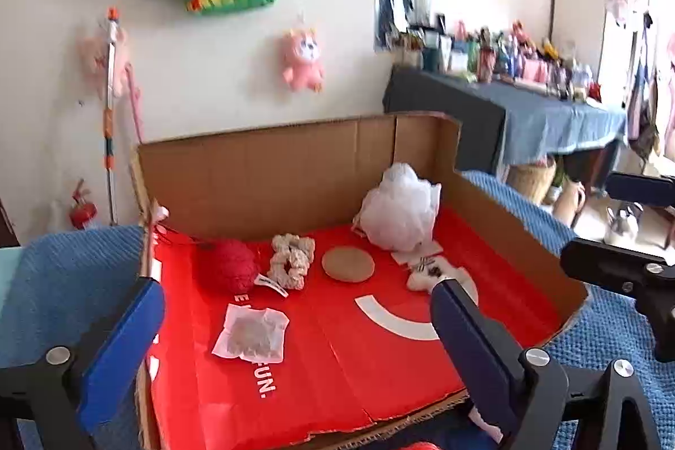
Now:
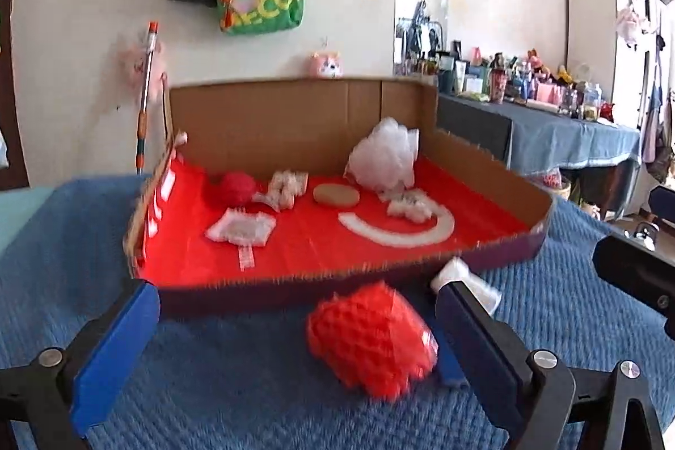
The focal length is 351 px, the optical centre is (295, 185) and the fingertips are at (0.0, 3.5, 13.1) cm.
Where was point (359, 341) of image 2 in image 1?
out of view
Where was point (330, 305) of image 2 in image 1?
out of view
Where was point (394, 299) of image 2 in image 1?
out of view
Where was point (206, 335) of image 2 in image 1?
out of view
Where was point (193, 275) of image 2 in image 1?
[211, 416]
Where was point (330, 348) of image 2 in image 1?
out of view
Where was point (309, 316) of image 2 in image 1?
out of view
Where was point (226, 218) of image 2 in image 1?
[230, 318]
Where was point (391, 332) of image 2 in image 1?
out of view
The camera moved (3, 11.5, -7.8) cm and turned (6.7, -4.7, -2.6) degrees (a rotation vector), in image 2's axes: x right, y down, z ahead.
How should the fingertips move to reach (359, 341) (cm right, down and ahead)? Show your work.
Same point in image 1: out of view, so can't triangulate
Estimated depth ≈ 17.2 cm
Right of the camera ≈ 3.5 cm
Down from the camera ≈ 8.4 cm
From the fingertips = (right, down, depth) − fingertips = (3.5, 8.4, 17.2) − (0.0, 3.5, 13.1) = (3.5, 4.9, 4.1) cm
Between the fingers? no
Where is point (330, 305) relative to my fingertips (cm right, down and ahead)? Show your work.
Same point in image 1: out of view, so can't triangulate
Estimated depth ≈ 19.8 cm
Right of the camera ≈ 2.1 cm
Down from the camera ≈ 7.1 cm
From the fingertips = (right, down, depth) − fingertips = (2.1, 7.1, 19.8) − (0.0, 3.5, 13.1) = (2.1, 3.6, 6.7) cm
Between the fingers? no
